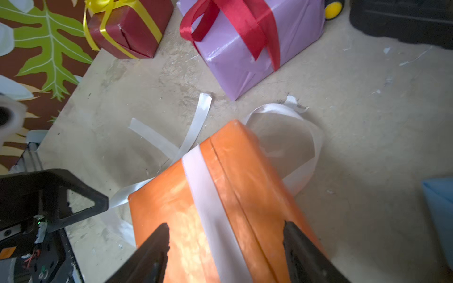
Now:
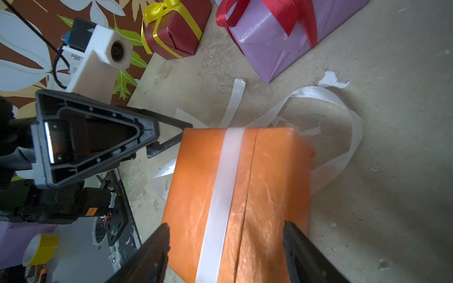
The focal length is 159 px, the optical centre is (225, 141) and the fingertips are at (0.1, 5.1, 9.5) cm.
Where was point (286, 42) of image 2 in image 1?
[253, 64]
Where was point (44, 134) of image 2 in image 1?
out of view
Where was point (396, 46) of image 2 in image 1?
[343, 80]
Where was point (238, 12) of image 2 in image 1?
[204, 26]
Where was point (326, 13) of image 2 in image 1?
[288, 42]
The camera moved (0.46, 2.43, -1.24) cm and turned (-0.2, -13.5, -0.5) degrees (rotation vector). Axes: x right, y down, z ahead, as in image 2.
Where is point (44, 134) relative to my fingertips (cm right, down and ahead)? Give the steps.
Match in image 1: out of view, so can't triangulate
Estimated depth ≈ 10.9 cm
Right of the camera = (x - centre x) × depth / focal length = (44 - 225) × 10.9 / 159 = -12.4 cm
Down from the camera = (y - centre y) × depth / focal length = (134 - 141) × 10.9 / 159 = -0.5 cm
Offset = (right, down, depth) - fingertips = (-12.4, -0.5, 10.9) - (0.1, 5.1, 9.5) = (-12.5, -5.6, 1.4) cm
Is that point where the fingertips would close? no
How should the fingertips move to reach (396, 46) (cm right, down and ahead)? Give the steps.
Match in image 1: (343, 80)
Lens distortion: small
With the camera's turn undone = (343, 80) rotated by (0.2, 13.5, 0.5) degrees = (416, 65)
Parallax in x = 416 - 396 = 20 px
Pixels from centre = 416 - 225 = 191 px
Depth = (focal length × move right - pixels from centre × move ahead) / parallax = (159 × 0.46 - 191 × (-1.24)) / 20 = (73.14 - (-236.84)) / 20 = 309.98 / 20 = 15.5 cm
Right of the camera ≈ 16.7 cm
Down from the camera ≈ -8.6 cm
Offset = (right, down, depth) - fingertips = (16.7, -8.6, 15.5) - (0.1, 5.1, 9.5) = (16.6, -13.7, 6.0) cm
Is that point where the fingertips would close? no
